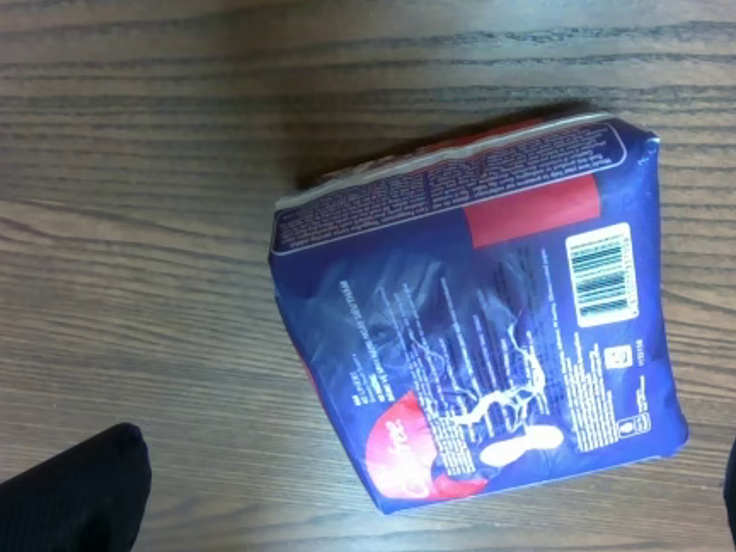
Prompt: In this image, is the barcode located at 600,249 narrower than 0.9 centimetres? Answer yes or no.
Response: no

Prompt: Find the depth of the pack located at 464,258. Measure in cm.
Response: 16.0

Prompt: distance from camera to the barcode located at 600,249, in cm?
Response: 16.0

